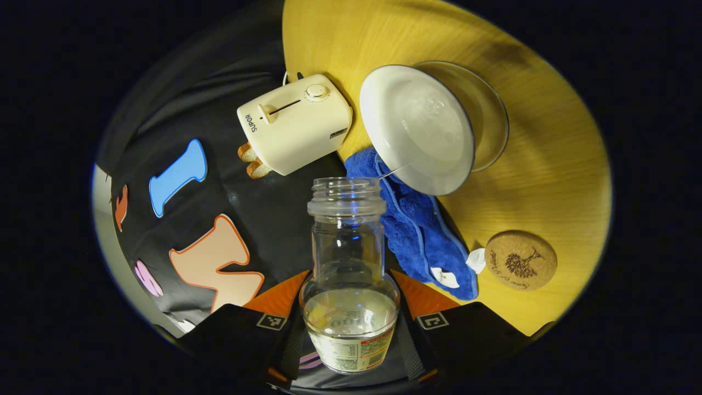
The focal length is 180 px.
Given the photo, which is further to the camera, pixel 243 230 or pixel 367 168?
pixel 243 230

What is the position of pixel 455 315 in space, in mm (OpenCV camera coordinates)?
(54, 66, 59)

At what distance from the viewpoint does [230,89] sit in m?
0.276

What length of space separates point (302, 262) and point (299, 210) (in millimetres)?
148

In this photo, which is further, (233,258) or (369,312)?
(233,258)

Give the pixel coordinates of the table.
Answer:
(548, 164)

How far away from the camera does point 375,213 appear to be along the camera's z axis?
8.8cm

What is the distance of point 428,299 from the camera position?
85 mm

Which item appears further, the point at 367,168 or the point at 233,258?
the point at 233,258

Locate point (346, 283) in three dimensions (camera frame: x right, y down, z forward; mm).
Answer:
(-2, 51, 86)

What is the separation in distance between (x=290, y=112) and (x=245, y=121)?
0.064m

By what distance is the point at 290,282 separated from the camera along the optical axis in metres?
0.114

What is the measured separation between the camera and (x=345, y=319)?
0.074 m

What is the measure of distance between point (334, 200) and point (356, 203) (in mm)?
11

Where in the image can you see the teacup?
(438, 126)

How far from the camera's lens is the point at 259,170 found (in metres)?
0.308

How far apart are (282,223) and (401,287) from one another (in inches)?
13.88

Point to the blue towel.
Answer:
(416, 231)

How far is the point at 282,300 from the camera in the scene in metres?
0.087

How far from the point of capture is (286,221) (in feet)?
1.312
